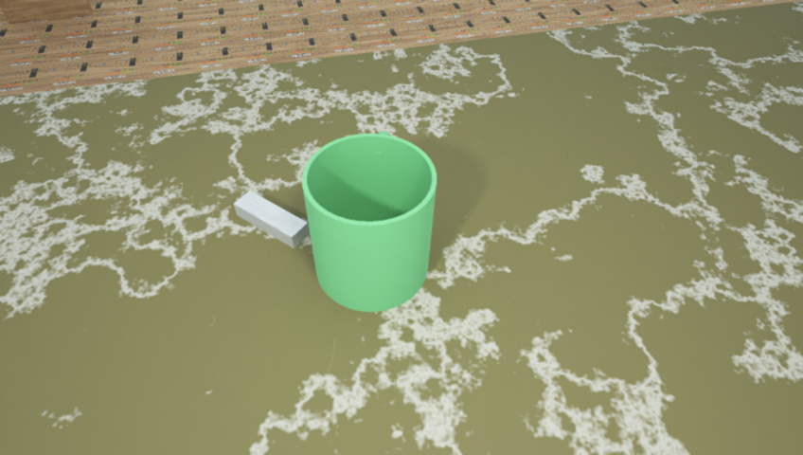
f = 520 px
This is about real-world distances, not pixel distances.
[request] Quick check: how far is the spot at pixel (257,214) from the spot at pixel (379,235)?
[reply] 15.0cm
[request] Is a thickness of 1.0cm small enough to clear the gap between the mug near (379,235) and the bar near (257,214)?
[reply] yes
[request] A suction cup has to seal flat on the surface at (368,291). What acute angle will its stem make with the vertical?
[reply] 90°
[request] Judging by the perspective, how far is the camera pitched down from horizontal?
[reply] 48°
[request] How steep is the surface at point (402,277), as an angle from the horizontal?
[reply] 90°
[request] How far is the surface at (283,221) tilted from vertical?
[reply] 90°
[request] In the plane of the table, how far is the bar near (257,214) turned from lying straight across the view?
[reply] 34°
